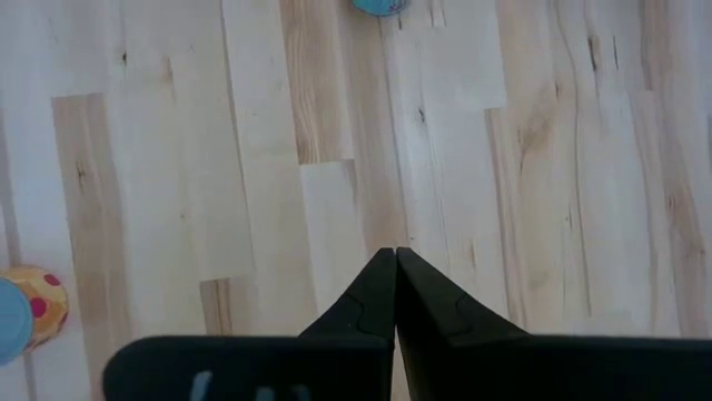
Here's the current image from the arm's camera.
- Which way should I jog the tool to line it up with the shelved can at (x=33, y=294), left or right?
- left
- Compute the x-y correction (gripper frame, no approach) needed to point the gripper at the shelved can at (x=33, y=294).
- left: 24.4 cm, then down: 9.5 cm
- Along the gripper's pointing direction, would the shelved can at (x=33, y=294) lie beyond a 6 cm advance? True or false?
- true
